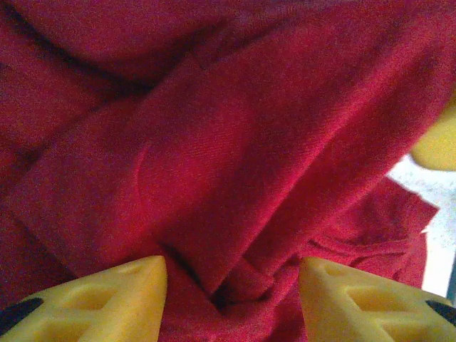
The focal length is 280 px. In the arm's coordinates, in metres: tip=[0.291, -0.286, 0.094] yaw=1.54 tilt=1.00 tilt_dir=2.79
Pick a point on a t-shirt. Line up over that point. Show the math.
T-shirt: at (224, 138)
Going straight down, the gripper lands at: (231, 272)
Gap right in the picture ~ -0.013 m
Gap up in the picture ~ 0.036 m
Picture right, in the arm's axes = (cos(yaw), sin(yaw)) = (cos(1.54), sin(1.54)) = (0.031, 1.000)
Picture up, in the arm's axes = (-sin(yaw), cos(yaw)) = (-1.000, 0.031)
Move = gap right * picture right + gap up * picture up = -0.013 * (0.031, 1.000) + 0.036 * (-1.000, 0.031) = (-0.036, -0.012) m
Target = tip + move = (0.291, -0.286) + (-0.036, -0.012) = (0.255, -0.298) m
Distance to move = sqrt((-0.036)**2 + (-0.012)**2) = 0.038 m
Already lined up (within 0.02 m)? 0.038 >= 0.02, so no
